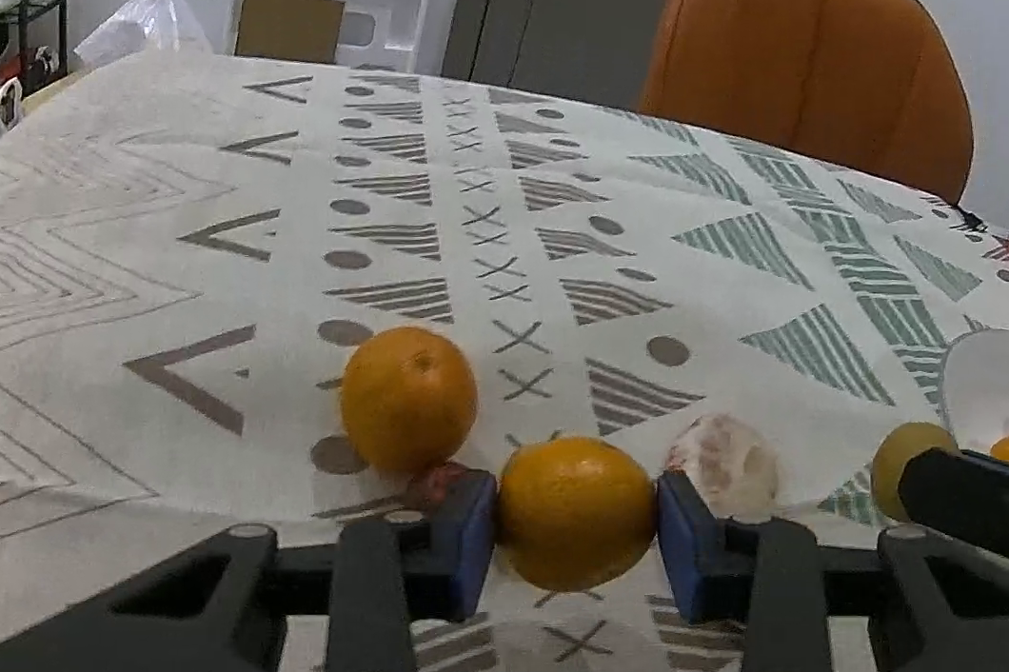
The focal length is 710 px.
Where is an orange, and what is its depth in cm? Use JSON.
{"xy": [576, 512], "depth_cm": 12.8}
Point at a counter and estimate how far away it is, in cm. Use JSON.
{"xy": [65, 293], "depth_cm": 20.7}
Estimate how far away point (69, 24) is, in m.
1.278
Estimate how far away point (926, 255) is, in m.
0.441
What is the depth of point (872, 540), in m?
0.228
